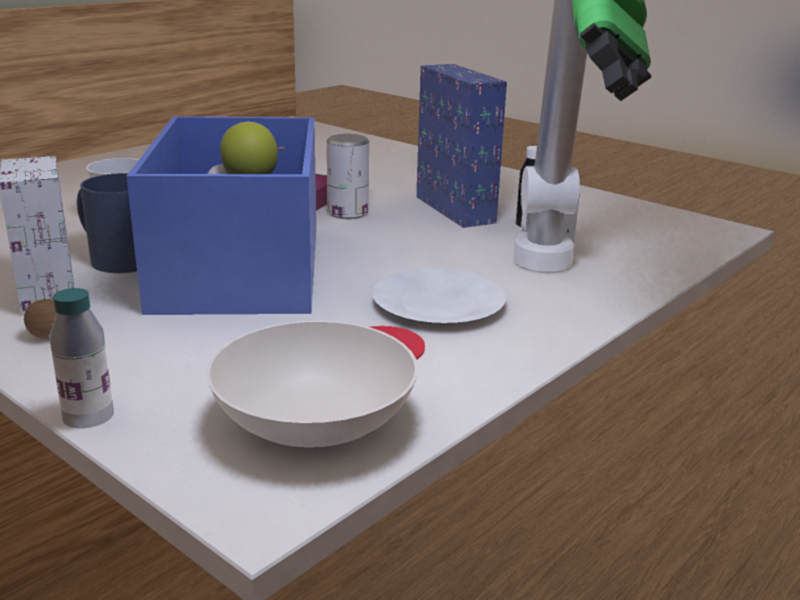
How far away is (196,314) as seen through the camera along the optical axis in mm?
1023

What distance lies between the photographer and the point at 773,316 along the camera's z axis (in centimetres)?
321.5

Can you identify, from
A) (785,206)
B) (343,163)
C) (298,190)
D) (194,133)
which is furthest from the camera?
(785,206)

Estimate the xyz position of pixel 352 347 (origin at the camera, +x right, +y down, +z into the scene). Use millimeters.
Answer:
(-48, 48, 877)

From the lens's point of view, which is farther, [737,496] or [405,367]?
[737,496]

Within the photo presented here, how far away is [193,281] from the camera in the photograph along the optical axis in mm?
1005

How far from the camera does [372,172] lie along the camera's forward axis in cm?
159.5

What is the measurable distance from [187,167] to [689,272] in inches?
28.54

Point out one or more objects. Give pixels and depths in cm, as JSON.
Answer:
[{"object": "box", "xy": [460, 143], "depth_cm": 129.1}, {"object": "can", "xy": [347, 176], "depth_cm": 131.8}]

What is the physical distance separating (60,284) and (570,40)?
0.669 m

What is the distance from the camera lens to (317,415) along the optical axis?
2.685 feet

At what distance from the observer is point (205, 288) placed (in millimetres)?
1010

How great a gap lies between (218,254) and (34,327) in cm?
21.3

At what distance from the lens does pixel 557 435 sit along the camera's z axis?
2445 mm

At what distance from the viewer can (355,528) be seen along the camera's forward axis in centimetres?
70.6

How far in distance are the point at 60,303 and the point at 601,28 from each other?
55.6 cm

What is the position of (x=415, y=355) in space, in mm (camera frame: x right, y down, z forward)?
(17, 60, 934)

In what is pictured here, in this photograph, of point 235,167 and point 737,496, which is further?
point 737,496
